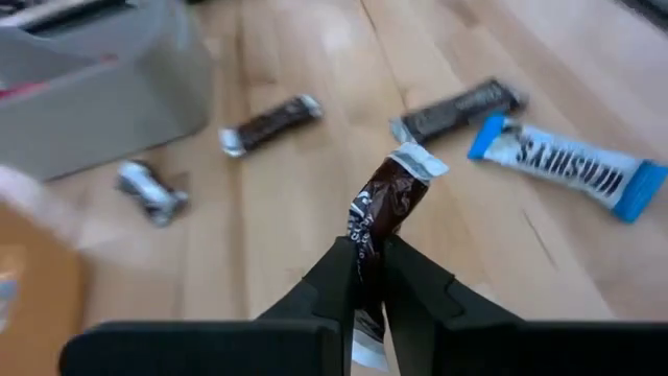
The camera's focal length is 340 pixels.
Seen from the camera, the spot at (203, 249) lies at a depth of 0.224 m.
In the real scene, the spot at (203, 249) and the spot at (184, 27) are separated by 0.191 m, point to point.
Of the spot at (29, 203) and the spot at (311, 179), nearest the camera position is the spot at (311, 179).
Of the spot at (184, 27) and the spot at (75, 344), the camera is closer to the spot at (75, 344).
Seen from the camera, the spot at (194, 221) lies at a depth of 0.239 m.
